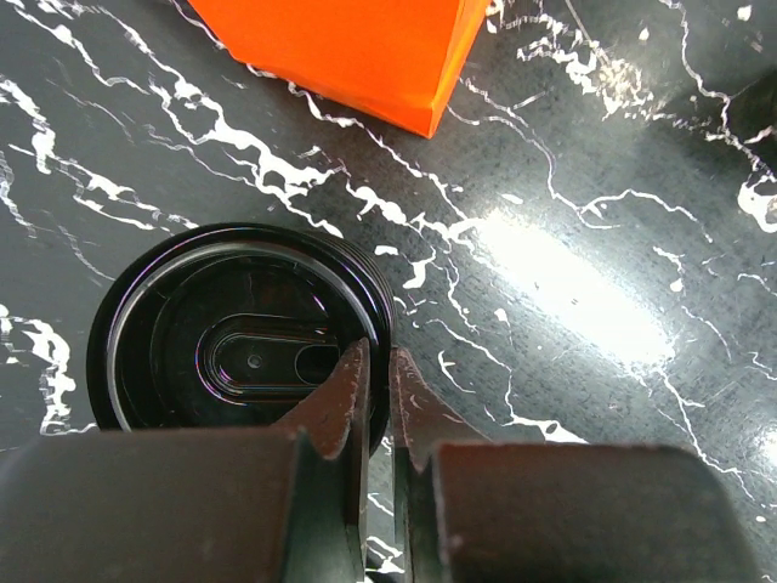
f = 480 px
- 6.9 inches forward along the gripper axis — would that still leave it short of the orange paper bag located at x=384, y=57? Answer yes or no.
- no
- Is my end effector aligned on the orange paper bag inside 1 inch? Answer yes or no.
- no
